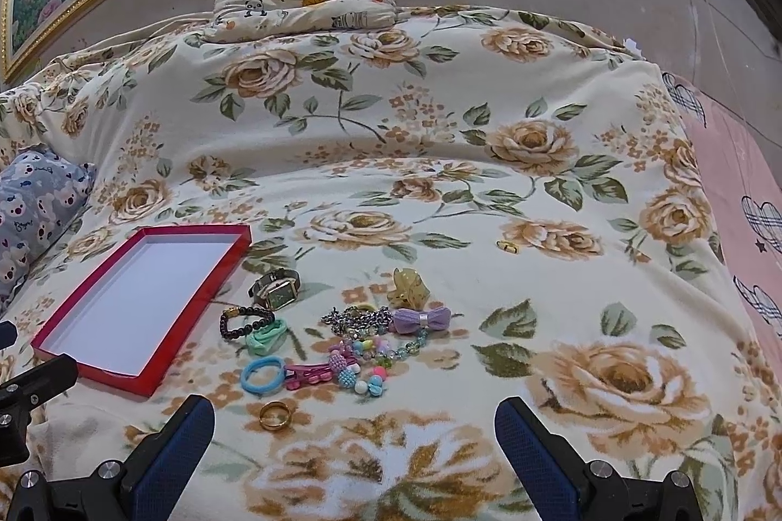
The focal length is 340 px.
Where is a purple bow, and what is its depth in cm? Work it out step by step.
Pixel: (408, 321)
Edges: (393, 321), (450, 319)
Size in pixels = sqrt((450 - 393)^2 + (321 - 319)^2) = 57 px
Physical size: about 4.9 cm
Distance = focal length * physical size / size in pixels = 340 * 4.9 / 57 = 29.2 cm
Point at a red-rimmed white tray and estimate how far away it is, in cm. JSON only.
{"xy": [127, 321], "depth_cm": 33.9}
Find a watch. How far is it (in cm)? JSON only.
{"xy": [278, 287], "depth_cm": 36.0}
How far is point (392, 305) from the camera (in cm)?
33.0
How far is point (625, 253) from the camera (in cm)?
36.6
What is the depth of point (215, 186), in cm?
64.7
